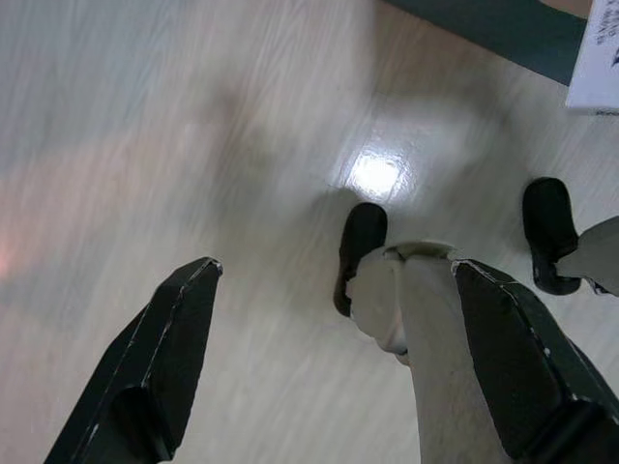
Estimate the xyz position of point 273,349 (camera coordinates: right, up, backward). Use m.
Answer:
(-0.069, -0.205, -0.688)

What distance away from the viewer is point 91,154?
2.103 ft

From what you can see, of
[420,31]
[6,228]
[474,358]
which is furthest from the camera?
[6,228]

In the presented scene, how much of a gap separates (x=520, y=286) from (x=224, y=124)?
0.59 m

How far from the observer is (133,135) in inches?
24.90

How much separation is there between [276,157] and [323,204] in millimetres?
107

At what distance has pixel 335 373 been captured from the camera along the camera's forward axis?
0.69 meters

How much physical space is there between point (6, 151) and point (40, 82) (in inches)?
5.05

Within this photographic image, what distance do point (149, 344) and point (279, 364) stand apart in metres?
0.66

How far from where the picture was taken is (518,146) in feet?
2.01

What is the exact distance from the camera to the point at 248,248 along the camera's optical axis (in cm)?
65.7

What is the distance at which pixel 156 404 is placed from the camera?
0.07 metres

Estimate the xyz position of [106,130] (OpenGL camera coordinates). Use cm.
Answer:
(-33.2, 16.4, -63.3)

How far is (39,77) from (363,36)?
0.51 metres

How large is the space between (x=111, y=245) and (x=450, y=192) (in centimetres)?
56.9

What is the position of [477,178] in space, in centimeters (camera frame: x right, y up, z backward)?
(26.1, 8.5, -62.5)

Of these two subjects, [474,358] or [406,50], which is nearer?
[474,358]

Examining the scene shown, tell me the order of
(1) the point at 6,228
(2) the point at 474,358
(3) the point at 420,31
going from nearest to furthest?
(2) the point at 474,358
(3) the point at 420,31
(1) the point at 6,228

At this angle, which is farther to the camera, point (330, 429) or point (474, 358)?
point (330, 429)

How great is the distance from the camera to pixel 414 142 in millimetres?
617

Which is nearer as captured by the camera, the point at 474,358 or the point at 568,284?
the point at 474,358

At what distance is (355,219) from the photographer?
2.038ft

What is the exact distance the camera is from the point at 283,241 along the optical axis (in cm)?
65.2
